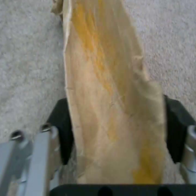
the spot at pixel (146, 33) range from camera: 17.9 cm
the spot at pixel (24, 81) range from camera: 13.7 cm
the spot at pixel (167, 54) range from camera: 16.9 cm
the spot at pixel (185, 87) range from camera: 15.2 cm
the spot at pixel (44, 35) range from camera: 16.0 cm
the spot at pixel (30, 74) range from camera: 14.0 cm
